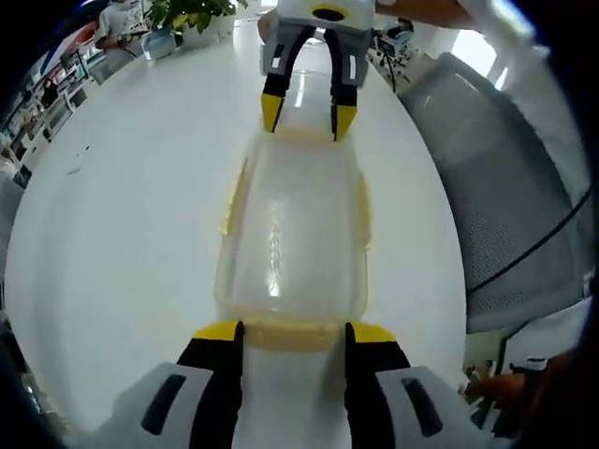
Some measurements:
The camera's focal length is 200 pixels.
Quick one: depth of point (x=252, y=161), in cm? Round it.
It's about 18 cm away.
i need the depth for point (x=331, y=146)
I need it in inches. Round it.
8 in or so.
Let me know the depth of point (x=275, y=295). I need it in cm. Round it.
Roughly 14 cm.
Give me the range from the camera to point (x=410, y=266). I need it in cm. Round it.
16 cm from the camera.
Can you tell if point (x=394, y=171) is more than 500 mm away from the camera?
No.
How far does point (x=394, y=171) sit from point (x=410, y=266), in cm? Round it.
I get 11 cm.
